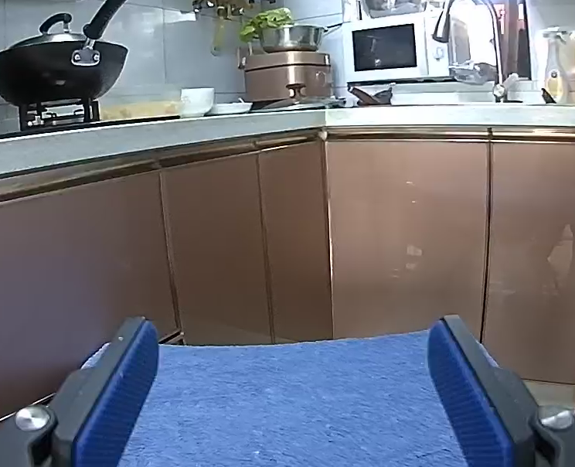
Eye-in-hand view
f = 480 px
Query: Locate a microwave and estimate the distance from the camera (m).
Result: (390, 51), 1.61 metres
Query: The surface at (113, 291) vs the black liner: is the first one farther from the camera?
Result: No black liner in view, so I can't say.
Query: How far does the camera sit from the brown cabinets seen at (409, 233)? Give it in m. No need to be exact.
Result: The brown cabinets seen at (409, 233) sits about 1.20 metres away.
